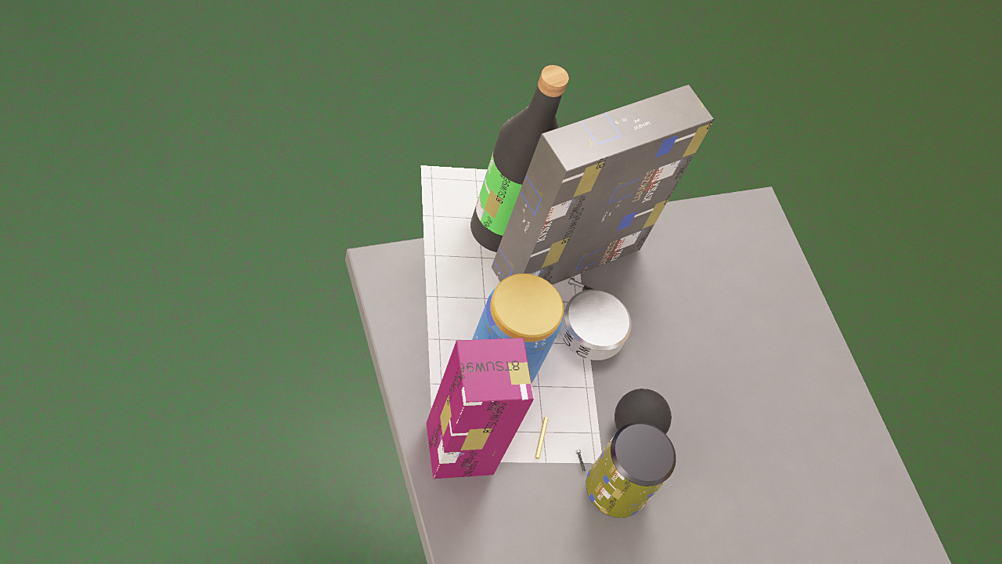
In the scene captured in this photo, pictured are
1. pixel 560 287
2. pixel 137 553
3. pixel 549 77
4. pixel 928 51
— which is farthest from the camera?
pixel 928 51

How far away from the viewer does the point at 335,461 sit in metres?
2.095

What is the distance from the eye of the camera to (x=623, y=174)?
4.284 ft

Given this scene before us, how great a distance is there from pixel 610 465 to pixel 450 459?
0.568 ft

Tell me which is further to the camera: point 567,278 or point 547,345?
point 567,278

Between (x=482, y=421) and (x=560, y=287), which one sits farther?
(x=560, y=287)

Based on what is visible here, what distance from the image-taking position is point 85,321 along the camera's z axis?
7.002ft

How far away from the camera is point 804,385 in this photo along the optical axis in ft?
4.872

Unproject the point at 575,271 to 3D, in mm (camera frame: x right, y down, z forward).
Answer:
(95, -13, 1485)

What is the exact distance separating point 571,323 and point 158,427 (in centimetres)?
96.3

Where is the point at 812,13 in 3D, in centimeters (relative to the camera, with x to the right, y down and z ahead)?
(78.5, -67.5, 294.9)

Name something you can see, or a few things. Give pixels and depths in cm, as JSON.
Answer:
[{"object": "ball", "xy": [643, 410], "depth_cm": 134.5}]

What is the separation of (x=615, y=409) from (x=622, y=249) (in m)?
0.231

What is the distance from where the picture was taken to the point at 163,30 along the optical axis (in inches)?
98.73

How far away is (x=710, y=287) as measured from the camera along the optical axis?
153.3cm

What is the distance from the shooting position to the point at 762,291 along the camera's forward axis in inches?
60.85

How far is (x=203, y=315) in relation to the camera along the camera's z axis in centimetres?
218.8

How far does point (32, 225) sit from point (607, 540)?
1.398 m
